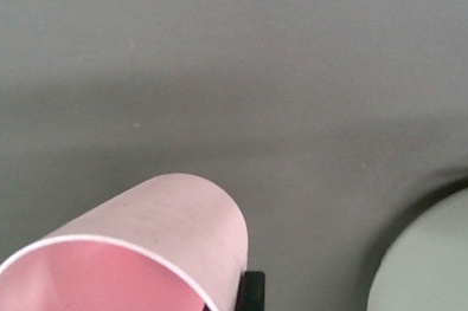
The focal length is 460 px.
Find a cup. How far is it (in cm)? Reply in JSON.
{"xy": [135, 266], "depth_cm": 20.4}
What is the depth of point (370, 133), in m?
0.356
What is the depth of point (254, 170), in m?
0.367
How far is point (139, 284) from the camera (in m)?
0.202
